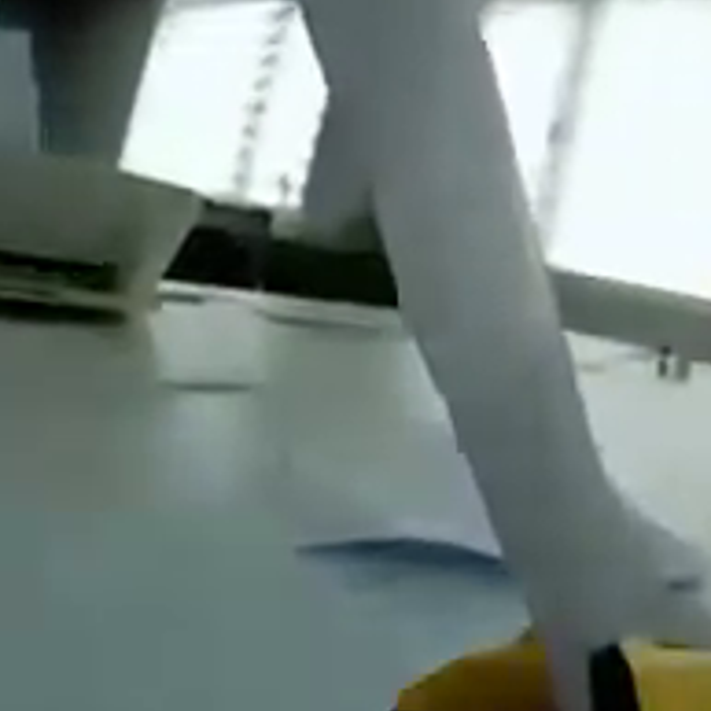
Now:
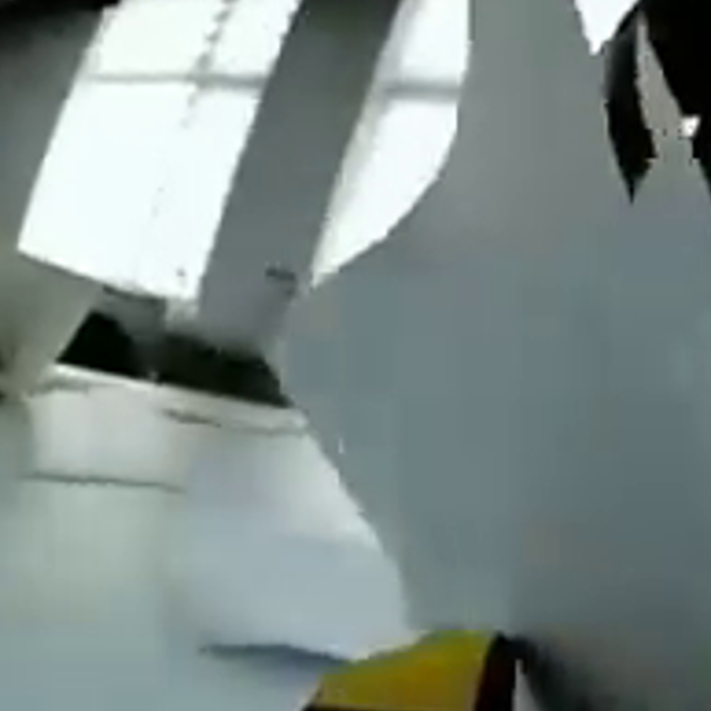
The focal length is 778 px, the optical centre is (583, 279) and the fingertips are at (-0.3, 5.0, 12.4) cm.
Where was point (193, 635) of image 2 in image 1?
[322, 541]
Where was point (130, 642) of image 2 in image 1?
[257, 552]
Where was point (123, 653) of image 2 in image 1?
[249, 564]
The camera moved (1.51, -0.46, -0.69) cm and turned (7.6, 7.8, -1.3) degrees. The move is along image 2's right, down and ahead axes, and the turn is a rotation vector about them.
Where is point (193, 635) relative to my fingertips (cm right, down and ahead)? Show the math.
Same point in image 1: (322, 541)
Lens distortion: too large to triangulate
Estimated depth ≈ 28.6 cm
Right of the camera ≈ -17.3 cm
Down from the camera ≈ 15.7 cm
From the fingertips = (right, down, depth) - fingertips = (-17.3, 15.7, 28.6) - (-0.3, 5.0, 12.4) = (-17.0, 10.7, 16.2) cm
Between the fingers? no
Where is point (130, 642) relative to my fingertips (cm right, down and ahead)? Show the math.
Same point in image 1: (257, 552)
Lens distortion: too large to triangulate
Estimated depth ≈ 25.3 cm
Right of the camera ≈ -18.5 cm
Down from the camera ≈ 14.8 cm
From the fingertips = (right, down, depth) - fingertips = (-18.5, 14.8, 25.3) - (-0.3, 5.0, 12.4) = (-18.2, 9.8, 12.9) cm
Between the fingers? no
